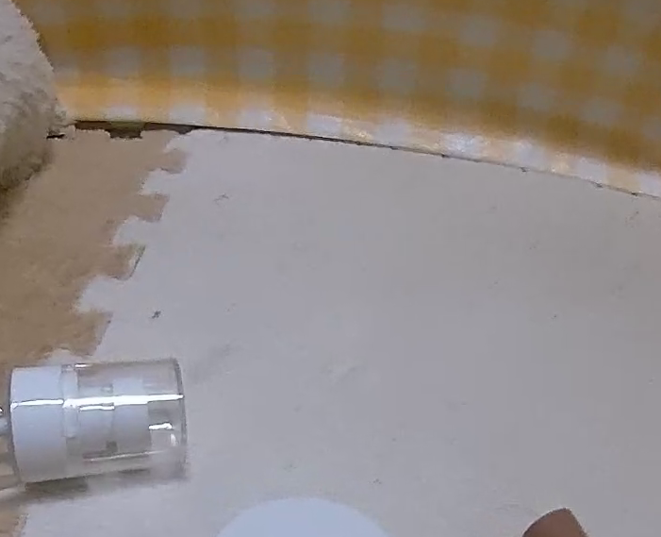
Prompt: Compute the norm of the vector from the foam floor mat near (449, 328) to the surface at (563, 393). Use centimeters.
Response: 4.9

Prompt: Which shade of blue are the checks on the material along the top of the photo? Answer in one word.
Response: Yellow

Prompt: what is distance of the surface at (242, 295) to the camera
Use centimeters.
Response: 26.8

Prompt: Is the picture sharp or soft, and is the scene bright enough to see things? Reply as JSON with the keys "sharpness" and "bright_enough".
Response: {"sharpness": "soft", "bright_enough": true}

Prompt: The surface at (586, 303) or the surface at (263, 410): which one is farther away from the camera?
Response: surface at (586, 303)

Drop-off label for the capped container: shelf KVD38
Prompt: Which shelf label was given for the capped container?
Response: The capped container should go to shelf KVD38.

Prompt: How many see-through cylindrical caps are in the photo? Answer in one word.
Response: One

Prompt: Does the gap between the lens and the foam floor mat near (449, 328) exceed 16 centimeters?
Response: Yes

